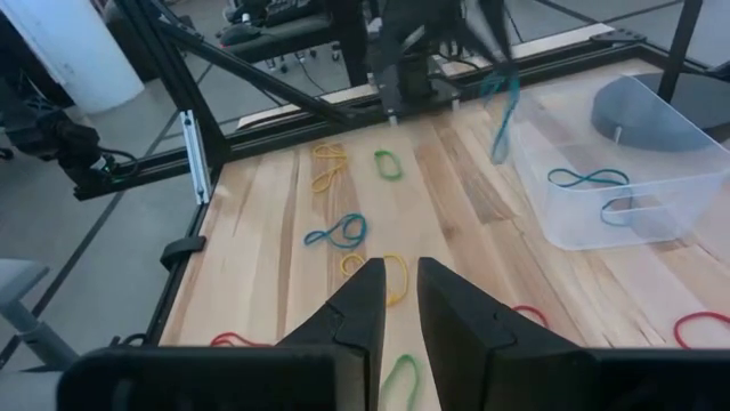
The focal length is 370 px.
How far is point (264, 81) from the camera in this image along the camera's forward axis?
22.65 inches

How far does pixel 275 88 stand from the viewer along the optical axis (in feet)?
1.920

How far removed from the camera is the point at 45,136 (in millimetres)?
573

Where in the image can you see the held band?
(504,127)

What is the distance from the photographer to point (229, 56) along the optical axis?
1.808 ft

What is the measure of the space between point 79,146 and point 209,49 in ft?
0.969

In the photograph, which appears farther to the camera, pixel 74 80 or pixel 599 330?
pixel 74 80

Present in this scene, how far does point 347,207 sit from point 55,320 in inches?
73.17

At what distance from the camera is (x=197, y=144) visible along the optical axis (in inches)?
22.98

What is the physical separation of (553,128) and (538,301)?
28.6 cm

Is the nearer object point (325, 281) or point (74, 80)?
point (325, 281)

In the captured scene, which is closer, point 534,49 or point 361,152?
point 361,152

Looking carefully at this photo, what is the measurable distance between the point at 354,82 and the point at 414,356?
921 millimetres

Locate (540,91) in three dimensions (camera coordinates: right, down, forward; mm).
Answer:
(277, -186, 590)

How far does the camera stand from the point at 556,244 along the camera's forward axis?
1.204ft

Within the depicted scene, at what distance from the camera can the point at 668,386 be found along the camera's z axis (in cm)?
3.7

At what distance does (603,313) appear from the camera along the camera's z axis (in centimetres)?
30.5

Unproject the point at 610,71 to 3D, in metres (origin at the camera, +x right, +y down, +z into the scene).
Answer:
(0.391, -0.220, 0.589)
